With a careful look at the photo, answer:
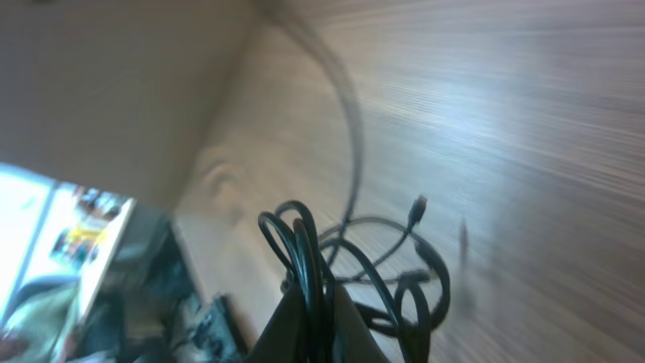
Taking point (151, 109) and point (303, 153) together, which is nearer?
point (303, 153)

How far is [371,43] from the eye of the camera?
429 millimetres

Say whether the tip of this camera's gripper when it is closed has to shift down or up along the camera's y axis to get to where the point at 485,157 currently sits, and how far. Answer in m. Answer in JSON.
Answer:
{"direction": "up", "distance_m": 0.054}

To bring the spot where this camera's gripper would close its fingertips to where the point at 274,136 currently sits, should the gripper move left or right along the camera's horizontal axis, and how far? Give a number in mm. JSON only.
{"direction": "left", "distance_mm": 75}

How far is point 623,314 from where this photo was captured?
0.19m

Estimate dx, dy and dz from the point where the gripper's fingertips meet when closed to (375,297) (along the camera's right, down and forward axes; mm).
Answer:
(54, 78, 220)

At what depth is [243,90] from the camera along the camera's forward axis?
2.342 ft

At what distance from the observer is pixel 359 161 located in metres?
0.38

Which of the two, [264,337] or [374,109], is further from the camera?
[374,109]

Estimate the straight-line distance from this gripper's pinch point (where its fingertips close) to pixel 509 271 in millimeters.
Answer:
201

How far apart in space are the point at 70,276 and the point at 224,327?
8.003 feet

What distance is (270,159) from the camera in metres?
0.54

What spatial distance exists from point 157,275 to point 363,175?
239.0cm

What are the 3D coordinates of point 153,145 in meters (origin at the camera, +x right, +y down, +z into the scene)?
(-0.389, -0.082, 0.764)

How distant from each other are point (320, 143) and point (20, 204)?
2.44 meters

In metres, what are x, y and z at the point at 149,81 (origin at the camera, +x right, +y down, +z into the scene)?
(-0.371, -0.218, 0.710)

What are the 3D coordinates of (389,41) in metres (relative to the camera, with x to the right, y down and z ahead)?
(0.087, -0.172, 0.403)

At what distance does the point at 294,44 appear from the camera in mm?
590

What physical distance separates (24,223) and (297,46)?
7.904ft

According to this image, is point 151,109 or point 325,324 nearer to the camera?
point 325,324

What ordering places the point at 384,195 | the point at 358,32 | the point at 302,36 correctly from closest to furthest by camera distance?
the point at 384,195
the point at 358,32
the point at 302,36

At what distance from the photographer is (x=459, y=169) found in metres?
0.29

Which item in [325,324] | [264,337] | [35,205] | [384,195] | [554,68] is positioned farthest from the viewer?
[35,205]

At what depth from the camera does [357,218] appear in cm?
36.1

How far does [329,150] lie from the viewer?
0.43 m

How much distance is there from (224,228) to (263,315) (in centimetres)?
21.2

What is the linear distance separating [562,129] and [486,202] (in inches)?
2.92
